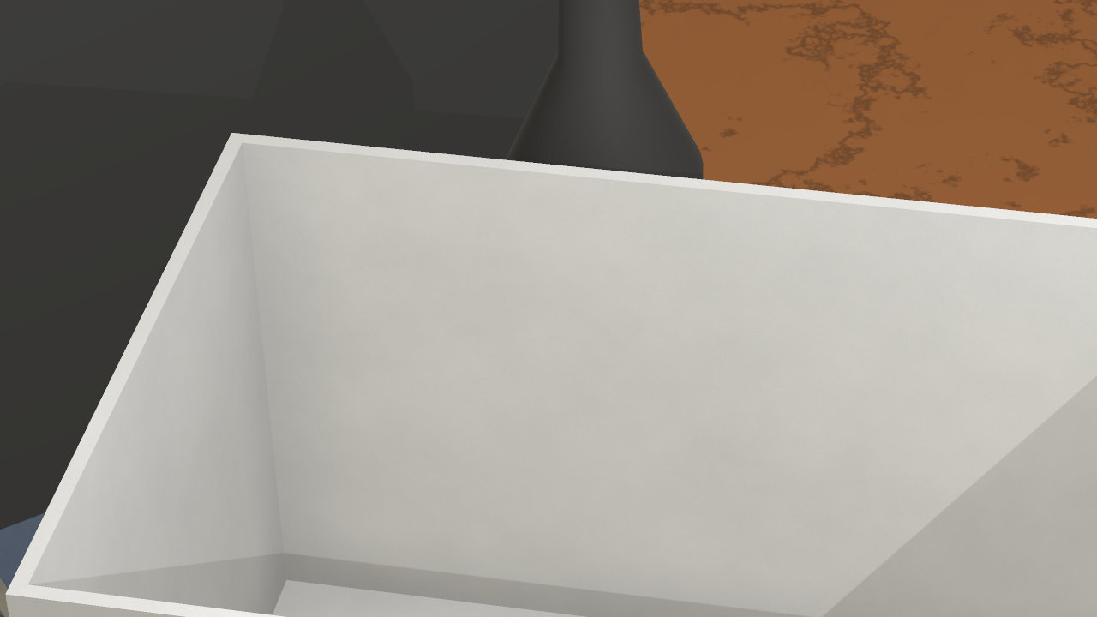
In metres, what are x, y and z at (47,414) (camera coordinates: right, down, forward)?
(-0.250, 0.053, 1.871)

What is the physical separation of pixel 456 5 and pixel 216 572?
1.705ft

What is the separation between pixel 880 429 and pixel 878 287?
6.7cm

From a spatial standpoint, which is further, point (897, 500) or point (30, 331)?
point (30, 331)

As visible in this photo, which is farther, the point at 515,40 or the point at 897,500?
the point at 515,40

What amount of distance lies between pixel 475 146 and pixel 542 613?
1.538 feet

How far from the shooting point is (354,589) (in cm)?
151.7

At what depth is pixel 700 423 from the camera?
56.13 inches

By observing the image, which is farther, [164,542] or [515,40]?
[515,40]

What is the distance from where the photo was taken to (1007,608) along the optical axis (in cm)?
144.9

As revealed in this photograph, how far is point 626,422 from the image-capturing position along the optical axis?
143.3 centimetres

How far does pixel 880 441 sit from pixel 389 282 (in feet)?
0.639

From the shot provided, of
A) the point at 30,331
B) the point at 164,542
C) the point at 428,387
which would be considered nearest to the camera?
the point at 164,542

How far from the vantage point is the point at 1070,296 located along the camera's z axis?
4.436 ft

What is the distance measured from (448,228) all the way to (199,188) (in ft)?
1.543

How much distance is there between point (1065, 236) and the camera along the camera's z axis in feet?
4.384

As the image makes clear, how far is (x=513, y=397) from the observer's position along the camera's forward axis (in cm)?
143.8

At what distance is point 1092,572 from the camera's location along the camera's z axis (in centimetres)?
142.9

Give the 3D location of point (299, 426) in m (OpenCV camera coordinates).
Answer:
(-0.098, 0.046, 1.471)

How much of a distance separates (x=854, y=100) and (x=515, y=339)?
183.0cm

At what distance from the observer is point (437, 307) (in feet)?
4.654

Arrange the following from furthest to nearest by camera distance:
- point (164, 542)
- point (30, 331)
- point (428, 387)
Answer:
1. point (30, 331)
2. point (428, 387)
3. point (164, 542)

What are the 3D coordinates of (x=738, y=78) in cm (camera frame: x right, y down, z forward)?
(16.5, -20.0, 325.2)
